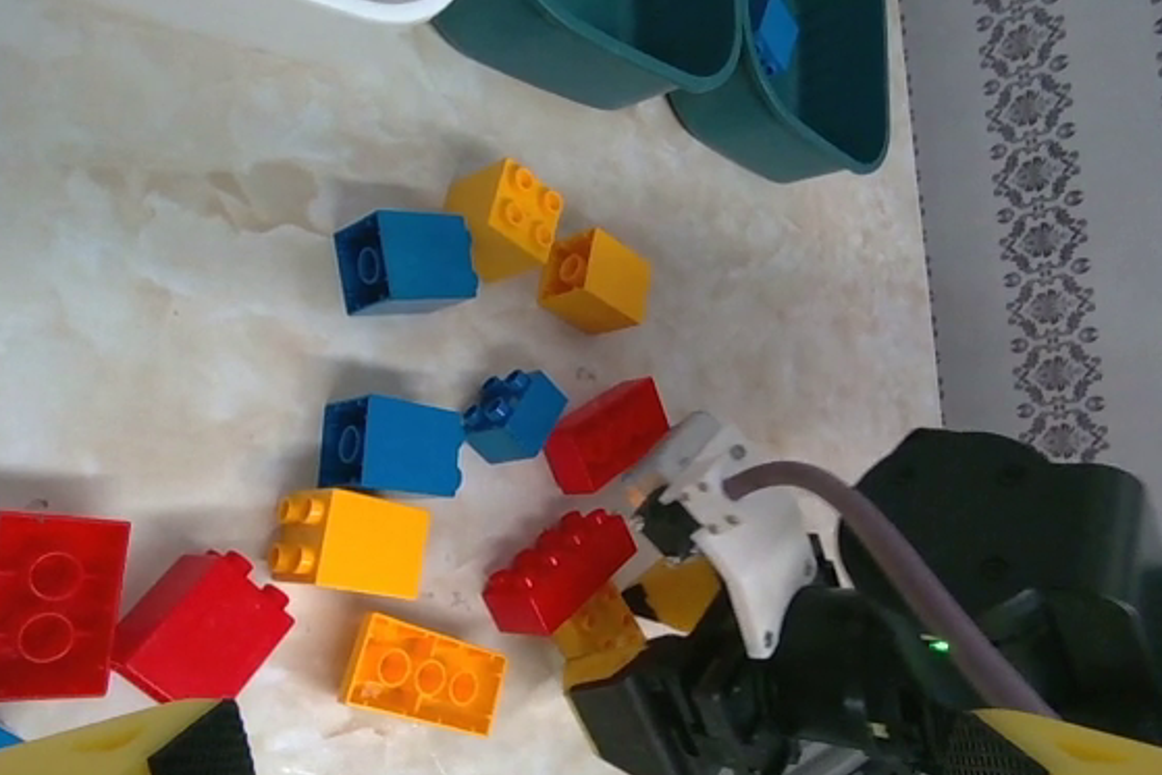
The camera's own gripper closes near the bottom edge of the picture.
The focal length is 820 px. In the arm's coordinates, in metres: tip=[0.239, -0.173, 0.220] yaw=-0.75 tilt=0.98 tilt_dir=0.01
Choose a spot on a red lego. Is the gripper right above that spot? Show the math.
Red lego: at (44, 607)
Going straight down, the gripper lands at: (96, 644)
Error right in the image ≈ -0.012 m
Error up in the image ≈ 0.010 m
Image right, in the arm's axes = (cos(yaw), sin(yaw)) = (cos(-0.75), sin(-0.75)) = (0.732, -0.682)
Image up, in the arm's axes = (-sin(yaw), cos(yaw)) = (0.682, 0.732)
Move = error right · image right + error up · image up = -0.012 · (0.732, -0.682) + 0.010 · (0.682, 0.732) = (-0.002, 0.016) m
New position = tip + move = (0.239, -0.173) + (-0.002, 0.016) = (0.237, -0.157) m
Length of the move = √((-0.002)² + 0.016²) = 0.016 m
Lined up (within 0.02 m)? 0.016 < 0.02, so yes
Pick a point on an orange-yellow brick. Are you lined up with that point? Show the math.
Orange-yellow brick: at (418, 674)
Going straight down, the gripper lands at: (96, 644)
Error right in the image ≈ 0.106 m
Error up in the image ≈ -0.016 m
Image right, in the arm's axes = (cos(yaw), sin(yaw)) = (cos(-0.75), sin(-0.75)) = (0.732, -0.682)
Image up, in the arm's axes = (-sin(yaw), cos(yaw)) = (0.682, 0.732)
Move = error right · image right + error up · image up = 0.106 · (0.732, -0.682) + (-0.016) · (0.682, 0.732) = (0.067, -0.084) m
New position = tip + move = (0.239, -0.173) + (0.067, -0.084) = (0.306, -0.257) m
Length of the move = √(0.067² + (-0.084)²) = 0.107 m
Lined up (within 0.02 m)? 0.107 ≥ 0.02, so no
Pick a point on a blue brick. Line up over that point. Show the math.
Blue brick: at (404, 262)
Going straight down, the gripper lands at: (96, 644)
Error right in the image ≈ 0.083 m
Error up in the image ≈ 0.128 m
Image right, in the arm's axes = (cos(yaw), sin(yaw)) = (cos(-0.75), sin(-0.75)) = (0.732, -0.682)
Image up, in the arm's axes = (-sin(yaw), cos(yaw)) = (0.682, 0.732)
Move = error right · image right + error up · image up = 0.083 · (0.732, -0.682) + 0.128 · (0.682, 0.732) = (0.148, 0.037) m
New position = tip + move = (0.239, -0.173) + (0.148, 0.037) = (0.387, -0.136) m
Length of the move = √(0.148² + 0.037²) = 0.153 m
Lined up to begin with (within 0.02 m)? 0.153 ≥ 0.02, so no
